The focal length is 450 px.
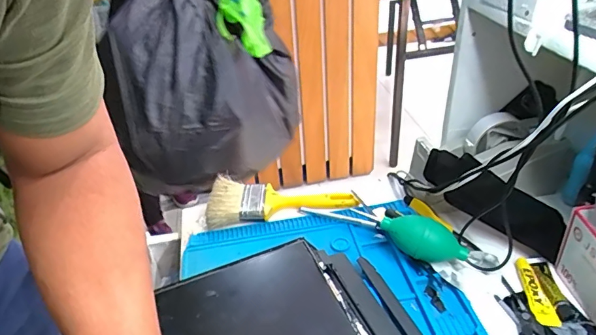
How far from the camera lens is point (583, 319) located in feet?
1.558

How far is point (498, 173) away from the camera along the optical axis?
0.591m

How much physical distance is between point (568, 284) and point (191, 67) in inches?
34.27

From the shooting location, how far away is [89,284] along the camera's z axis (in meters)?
0.357

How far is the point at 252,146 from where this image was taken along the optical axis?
113.3cm

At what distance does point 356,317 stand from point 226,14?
861mm

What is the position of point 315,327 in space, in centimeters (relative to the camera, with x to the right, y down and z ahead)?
(1.9, 17.3, 48.7)

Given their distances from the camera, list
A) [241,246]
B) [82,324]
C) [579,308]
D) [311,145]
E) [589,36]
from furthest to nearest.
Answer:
[311,145], [241,246], [579,308], [589,36], [82,324]

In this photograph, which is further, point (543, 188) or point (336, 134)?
point (336, 134)

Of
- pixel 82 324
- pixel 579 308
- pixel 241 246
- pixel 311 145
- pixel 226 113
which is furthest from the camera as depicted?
pixel 311 145

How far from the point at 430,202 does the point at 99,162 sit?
16.98 inches

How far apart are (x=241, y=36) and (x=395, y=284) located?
2.658 feet

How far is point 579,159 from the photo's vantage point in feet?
1.991

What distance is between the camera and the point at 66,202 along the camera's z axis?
372 mm

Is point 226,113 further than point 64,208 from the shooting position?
Yes

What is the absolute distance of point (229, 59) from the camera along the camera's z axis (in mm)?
1116

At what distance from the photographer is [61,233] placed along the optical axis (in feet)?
1.202

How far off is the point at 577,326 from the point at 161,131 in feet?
2.807

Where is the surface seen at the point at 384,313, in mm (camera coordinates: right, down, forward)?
(95, 160, 493)

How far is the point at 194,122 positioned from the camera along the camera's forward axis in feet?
3.397

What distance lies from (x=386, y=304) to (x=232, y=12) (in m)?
0.847

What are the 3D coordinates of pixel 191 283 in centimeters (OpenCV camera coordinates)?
(-13.2, 14.4, 55.9)

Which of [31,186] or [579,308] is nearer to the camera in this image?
[31,186]
